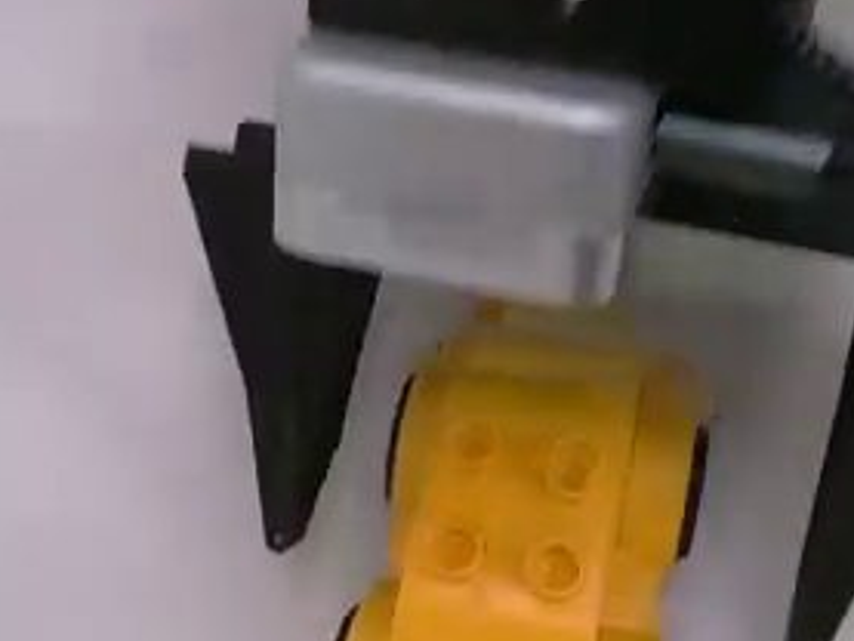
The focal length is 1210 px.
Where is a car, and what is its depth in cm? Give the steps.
Pixel: (494, 611)
Endpoints: (388, 543), (660, 613)
Size in pixels = sqrt((660 - 388)^2 + (613 - 543)^2) = 281 px
Real size ≈ 4.9 cm
Depth = focal length * real size / size in pixels = 1210 * 4.9 / 281 = 21.1 cm
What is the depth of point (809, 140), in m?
0.175
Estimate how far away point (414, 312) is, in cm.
27.5
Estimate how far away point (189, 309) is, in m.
0.279
